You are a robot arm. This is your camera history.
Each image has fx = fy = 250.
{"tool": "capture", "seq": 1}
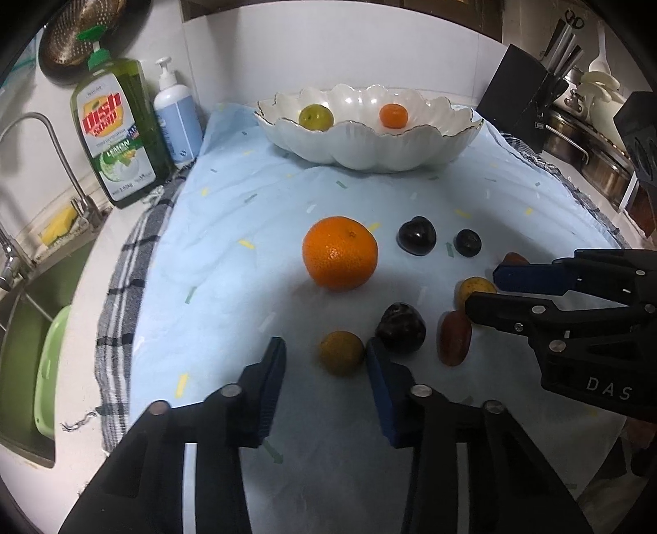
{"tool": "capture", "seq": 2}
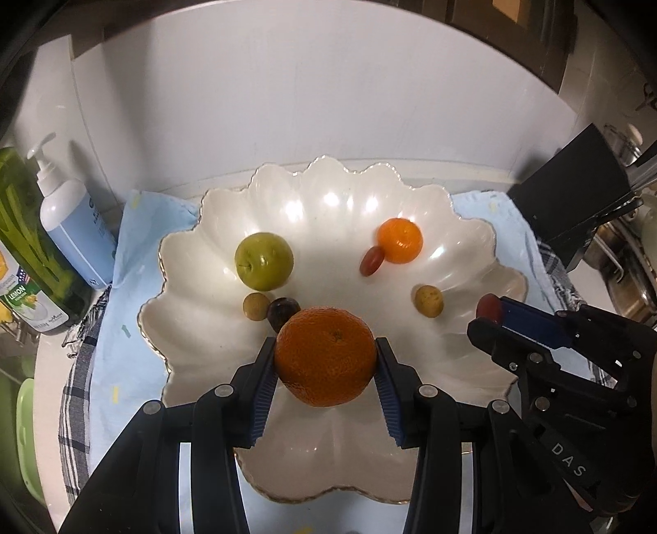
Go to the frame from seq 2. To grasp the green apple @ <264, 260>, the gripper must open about 1.9 in.
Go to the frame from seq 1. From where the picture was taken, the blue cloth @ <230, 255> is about 7.1 in away.
